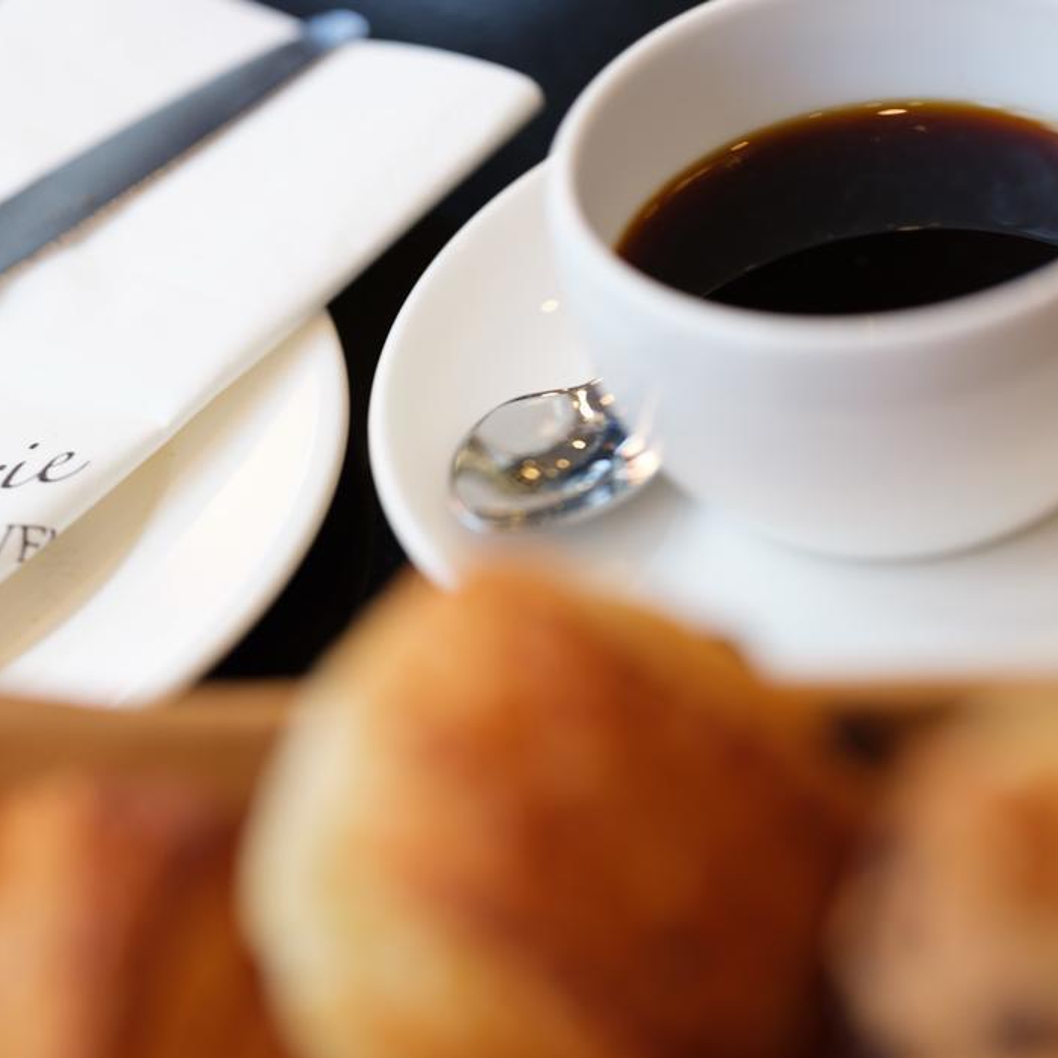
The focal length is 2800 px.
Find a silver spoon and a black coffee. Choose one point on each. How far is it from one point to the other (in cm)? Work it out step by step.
Silver spoon: pixel (546, 461), depth ≈ 44.9 cm
Black coffee: pixel (876, 209), depth ≈ 45.2 cm
Offset across the image ≈ 6.7 cm
Depth offset = 45.2 - 44.9 = 0.3 cm
Distance = √(offset across the image² + depth offset²) = √(6.7² + 0.3²) = 6.7 cm
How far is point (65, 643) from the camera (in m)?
0.458
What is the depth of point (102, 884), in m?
0.309
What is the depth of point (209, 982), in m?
0.309
